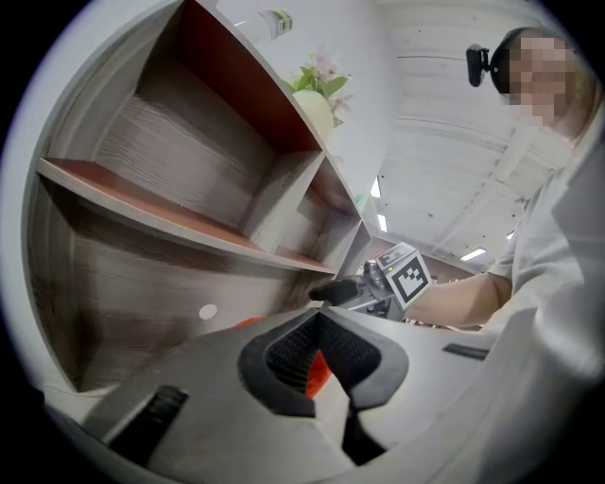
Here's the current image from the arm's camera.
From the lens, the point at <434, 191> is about 191.0 cm away.
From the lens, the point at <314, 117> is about 20.2 cm away.
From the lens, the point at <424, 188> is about 200.3 cm away.
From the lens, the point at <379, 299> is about 18.0 cm away.
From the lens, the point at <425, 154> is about 144.7 cm away.
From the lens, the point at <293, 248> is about 45.6 cm away.
